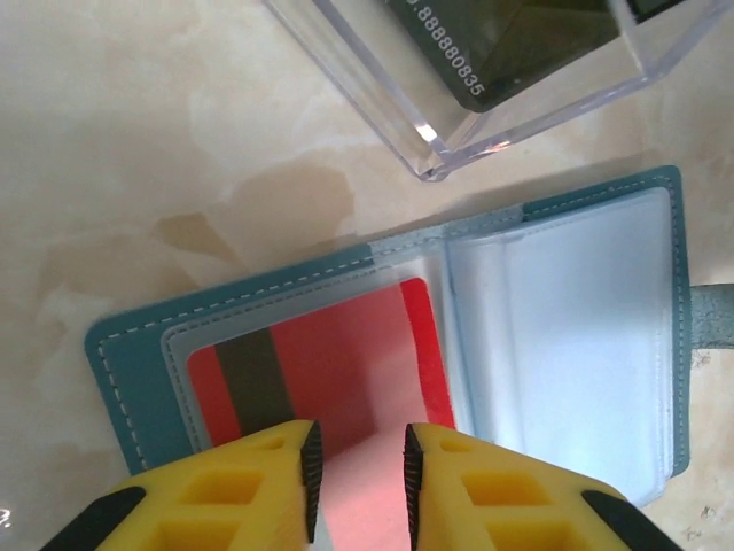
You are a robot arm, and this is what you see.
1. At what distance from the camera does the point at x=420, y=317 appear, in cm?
10.7 centimetres
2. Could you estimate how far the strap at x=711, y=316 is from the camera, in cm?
14.3 centimetres
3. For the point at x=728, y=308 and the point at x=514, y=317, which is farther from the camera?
the point at x=728, y=308
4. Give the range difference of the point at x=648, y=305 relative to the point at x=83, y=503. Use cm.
4.8 centimetres
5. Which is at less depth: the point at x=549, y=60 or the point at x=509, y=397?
the point at x=549, y=60
